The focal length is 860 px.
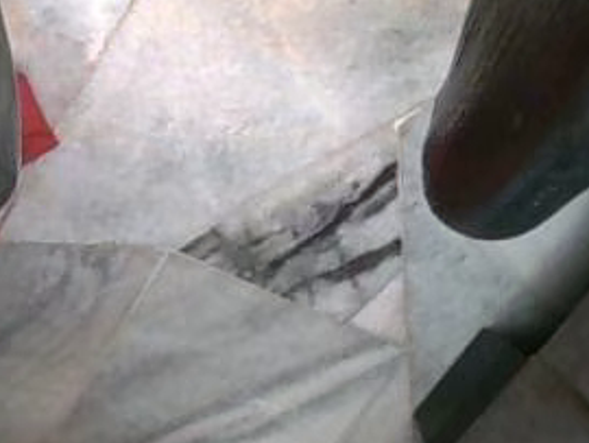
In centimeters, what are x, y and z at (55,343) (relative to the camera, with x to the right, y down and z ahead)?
(-21.1, 10.9, 74.2)

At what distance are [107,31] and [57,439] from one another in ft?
1.285

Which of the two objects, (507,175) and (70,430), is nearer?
(507,175)

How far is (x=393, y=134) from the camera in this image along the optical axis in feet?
2.516

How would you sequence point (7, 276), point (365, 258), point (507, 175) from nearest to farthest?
point (507, 175)
point (7, 276)
point (365, 258)

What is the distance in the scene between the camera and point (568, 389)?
79.1cm

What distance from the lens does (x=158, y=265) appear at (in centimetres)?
74.2

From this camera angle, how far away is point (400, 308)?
861 millimetres

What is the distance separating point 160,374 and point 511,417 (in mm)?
319

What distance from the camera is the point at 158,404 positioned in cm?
81.2

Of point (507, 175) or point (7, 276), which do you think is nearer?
point (507, 175)

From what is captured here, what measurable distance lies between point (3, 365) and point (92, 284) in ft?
0.361

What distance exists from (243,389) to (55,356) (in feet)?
0.624

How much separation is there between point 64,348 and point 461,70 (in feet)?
2.290

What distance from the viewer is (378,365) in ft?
2.902

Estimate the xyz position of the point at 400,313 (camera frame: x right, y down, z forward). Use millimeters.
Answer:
(100, 89, 864)

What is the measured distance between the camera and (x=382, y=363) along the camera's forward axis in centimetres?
88.7

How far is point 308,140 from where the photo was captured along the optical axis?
74.0cm

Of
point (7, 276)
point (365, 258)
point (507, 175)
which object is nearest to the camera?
point (507, 175)

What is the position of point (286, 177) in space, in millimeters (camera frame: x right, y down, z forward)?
(-8, -37, 748)

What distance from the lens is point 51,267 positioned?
70.5 cm

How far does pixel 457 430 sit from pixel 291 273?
0.236 meters

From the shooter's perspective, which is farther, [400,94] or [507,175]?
[400,94]
